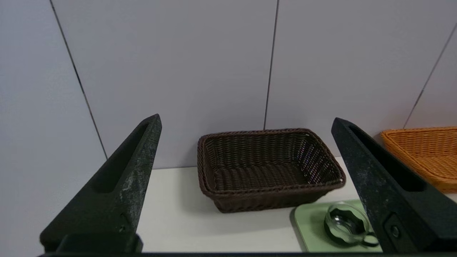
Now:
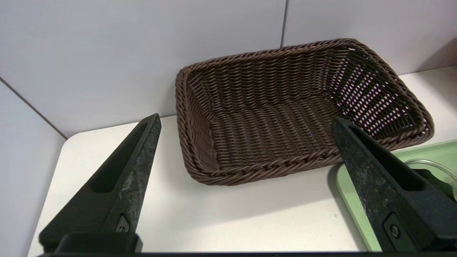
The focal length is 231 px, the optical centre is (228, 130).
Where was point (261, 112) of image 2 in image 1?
[249, 170]
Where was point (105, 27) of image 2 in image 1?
[165, 108]
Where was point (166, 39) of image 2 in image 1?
[196, 118]
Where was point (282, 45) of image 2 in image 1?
[264, 128]
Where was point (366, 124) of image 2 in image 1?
[316, 182]
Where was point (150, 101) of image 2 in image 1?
[176, 155]
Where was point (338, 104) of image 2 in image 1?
[301, 169]
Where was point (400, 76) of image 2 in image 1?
hidden
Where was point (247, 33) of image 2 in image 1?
[244, 120]
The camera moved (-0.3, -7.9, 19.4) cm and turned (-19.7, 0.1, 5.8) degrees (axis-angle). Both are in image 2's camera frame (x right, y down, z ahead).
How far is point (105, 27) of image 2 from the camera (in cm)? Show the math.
Same point in image 1: (165, 108)
Lens distortion: small
Without the rotation = (165, 108) rotated by (19.7, -0.1, -5.8) degrees = (152, 29)
Shift in x = 152 - 105 = 47 px
Pixels from centre = 152 - 228 = -76 px
Depth = (focal length × move right - pixels from centre × move ahead) / shift = (231 × (-0.3) - (-76) × 19.4) / 47 = (-69.3 - (-1474.4)) / 47 = 1405.1 / 47 = 29.9 cm
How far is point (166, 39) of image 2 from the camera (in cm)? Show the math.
Same point in image 1: (196, 118)
Lens distortion: small
Without the rotation = (196, 118) rotated by (19.7, -0.1, -5.8) degrees = (188, 37)
Shift in x = 188 - 166 = 22 px
Pixels from centre = 188 - 228 = -40 px
Depth = (focal length × move right - pixels from centre × move ahead) / shift = (231 × (-0.3) - (-40) × 19.4) / 22 = (-69.3 - (-776)) / 22 = 706.7 / 22 = 32.1 cm
